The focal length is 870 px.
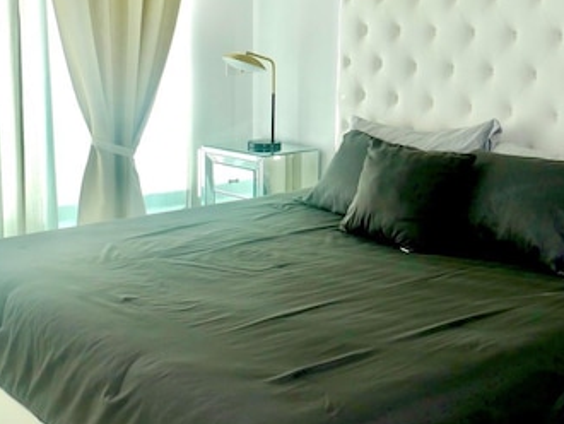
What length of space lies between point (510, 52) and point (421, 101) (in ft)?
1.61

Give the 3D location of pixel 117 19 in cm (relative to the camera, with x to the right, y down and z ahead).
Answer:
(-80, -93, 417)

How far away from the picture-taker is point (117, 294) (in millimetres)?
2628

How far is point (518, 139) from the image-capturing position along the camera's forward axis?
352cm

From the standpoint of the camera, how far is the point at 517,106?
3518mm

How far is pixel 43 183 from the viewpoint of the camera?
13.7 feet

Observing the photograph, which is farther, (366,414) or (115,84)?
(115,84)

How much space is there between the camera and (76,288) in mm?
2669

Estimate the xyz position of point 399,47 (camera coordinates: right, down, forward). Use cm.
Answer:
(53, -74, 391)

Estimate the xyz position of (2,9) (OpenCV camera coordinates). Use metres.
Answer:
(-1.27, -0.92, 3.87)

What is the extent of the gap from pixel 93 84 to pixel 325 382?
2529mm

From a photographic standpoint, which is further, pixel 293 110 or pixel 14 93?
pixel 293 110

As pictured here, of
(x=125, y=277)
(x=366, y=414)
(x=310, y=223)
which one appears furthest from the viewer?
(x=310, y=223)

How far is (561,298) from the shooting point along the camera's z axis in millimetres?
2623

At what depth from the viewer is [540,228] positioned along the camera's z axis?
290 cm

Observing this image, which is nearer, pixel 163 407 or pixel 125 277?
pixel 163 407

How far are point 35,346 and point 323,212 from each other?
1545mm

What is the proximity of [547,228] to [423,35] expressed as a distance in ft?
4.13

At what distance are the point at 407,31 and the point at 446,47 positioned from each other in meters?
0.22

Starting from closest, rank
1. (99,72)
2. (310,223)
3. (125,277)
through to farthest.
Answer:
(125,277) → (310,223) → (99,72)

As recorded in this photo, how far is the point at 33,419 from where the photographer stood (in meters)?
2.56

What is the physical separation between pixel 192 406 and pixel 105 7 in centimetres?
262

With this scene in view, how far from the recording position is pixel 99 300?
2.57 meters
